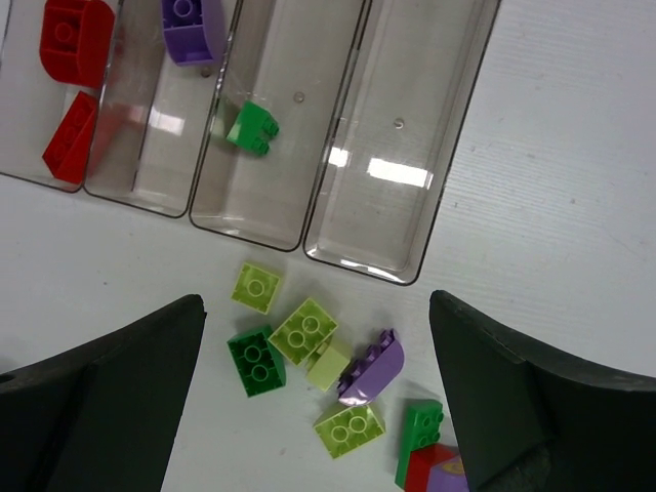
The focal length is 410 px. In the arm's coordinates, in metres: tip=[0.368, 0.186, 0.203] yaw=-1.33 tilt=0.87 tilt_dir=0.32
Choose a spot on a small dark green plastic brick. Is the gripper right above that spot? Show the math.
Small dark green plastic brick: at (424, 415)
Spot straight below the gripper: (343, 272)
Error right in the picture ≈ 0.061 m
Error up in the picture ≈ -0.107 m
Picture right, in the arm's axes = (cos(yaw), sin(yaw)) = (cos(-1.33), sin(-1.33)) = (0.238, -0.971)
Picture up, in the arm's axes = (-sin(yaw), cos(yaw)) = (0.971, 0.238)
Move = error right × picture right + error up × picture up = 0.061 × (0.238, -0.971) + (-0.107) × (0.971, 0.238) = (-0.089, -0.085) m
New position = tip + move = (0.368, 0.186) + (-0.089, -0.085) = (0.279, 0.101) m
Length of the move = √((-0.089)² + (-0.085)²) = 0.123 m
Lined up (within 0.02 m)? 0.123 ≥ 0.02, so no
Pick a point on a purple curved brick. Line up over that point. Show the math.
Purple curved brick: at (370, 374)
Spot straight below the gripper: (343, 272)
Error right in the picture ≈ 0.021 m
Error up in the picture ≈ -0.073 m
Picture right, in the arm's axes = (cos(yaw), sin(yaw)) = (cos(-1.33), sin(-1.33)) = (0.238, -0.971)
Picture up, in the arm's axes = (-sin(yaw), cos(yaw)) = (0.971, 0.238)
Move = error right × picture right + error up × picture up = 0.021 × (0.238, -0.971) + (-0.073) × (0.971, 0.238) = (-0.066, -0.038) m
New position = tip + move = (0.368, 0.186) + (-0.066, -0.038) = (0.302, 0.148) m
Length of the move = √((-0.066)² + (-0.038)²) = 0.076 m
Lined up to begin with (within 0.02 m)? 0.076 ≥ 0.02, so no
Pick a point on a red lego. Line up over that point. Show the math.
Red lego: at (67, 153)
Spot straight below the gripper: (343, 272)
Error right in the picture ≈ -0.209 m
Error up in the picture ≈ 0.095 m
Picture right, in the arm's axes = (cos(yaw), sin(yaw)) = (cos(-1.33), sin(-1.33)) = (0.238, -0.971)
Picture up, in the arm's axes = (-sin(yaw), cos(yaw)) = (0.971, 0.238)
Move = error right × picture right + error up × picture up = -0.209 × (0.238, -0.971) + 0.095 × (0.971, 0.238) = (0.043, 0.226) m
New position = tip + move = (0.368, 0.186) + (0.043, 0.226) = (0.411, 0.412) m
Length of the move = √(0.043² + 0.226²) = 0.230 m
Lined up to begin with (within 0.02 m)? 0.230 ≥ 0.02, so no
